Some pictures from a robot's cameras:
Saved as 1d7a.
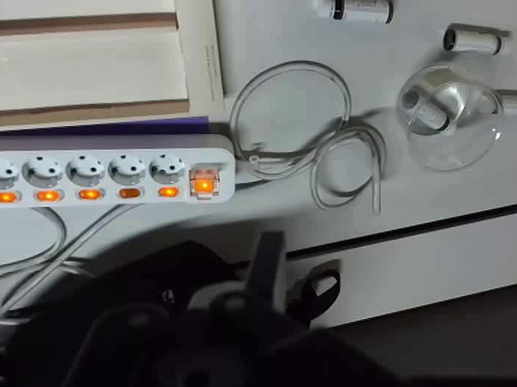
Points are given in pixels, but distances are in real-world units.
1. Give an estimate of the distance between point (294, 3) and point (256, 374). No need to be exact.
524 mm
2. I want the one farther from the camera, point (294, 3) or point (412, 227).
point (412, 227)
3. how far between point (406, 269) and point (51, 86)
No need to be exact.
547 mm
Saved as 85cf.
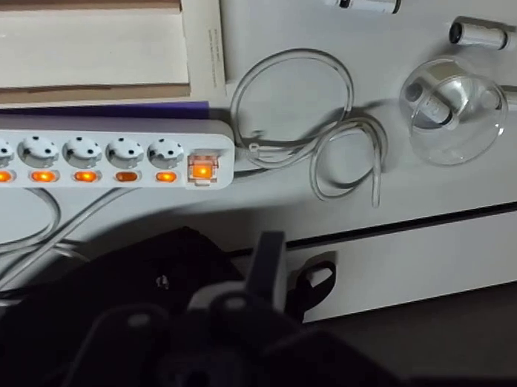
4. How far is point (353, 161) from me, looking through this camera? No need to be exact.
692 mm
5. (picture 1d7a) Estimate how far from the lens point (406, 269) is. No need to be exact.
823 mm
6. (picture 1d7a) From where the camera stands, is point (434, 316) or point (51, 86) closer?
point (51, 86)
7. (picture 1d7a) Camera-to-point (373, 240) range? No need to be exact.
784 mm
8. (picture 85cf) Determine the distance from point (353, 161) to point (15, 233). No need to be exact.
422 mm
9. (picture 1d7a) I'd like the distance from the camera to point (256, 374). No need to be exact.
103 mm
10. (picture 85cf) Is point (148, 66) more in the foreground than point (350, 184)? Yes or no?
yes
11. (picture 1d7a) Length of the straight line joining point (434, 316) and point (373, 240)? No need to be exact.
203 mm
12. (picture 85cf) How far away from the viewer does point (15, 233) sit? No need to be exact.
703 mm
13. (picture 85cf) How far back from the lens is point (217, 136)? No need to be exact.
606 mm
